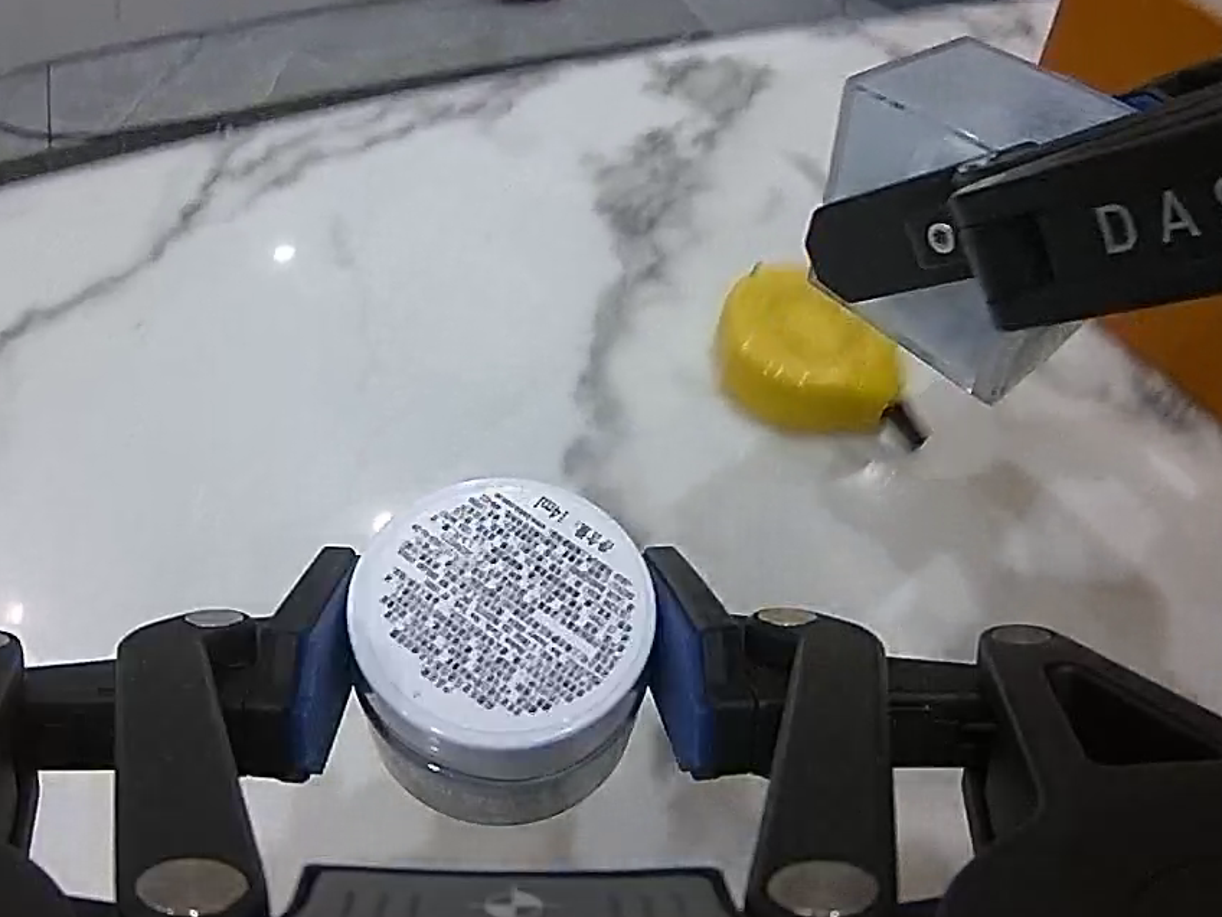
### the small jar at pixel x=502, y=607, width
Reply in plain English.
roughly 34 mm

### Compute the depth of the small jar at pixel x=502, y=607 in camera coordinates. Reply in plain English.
Roughly 124 mm.

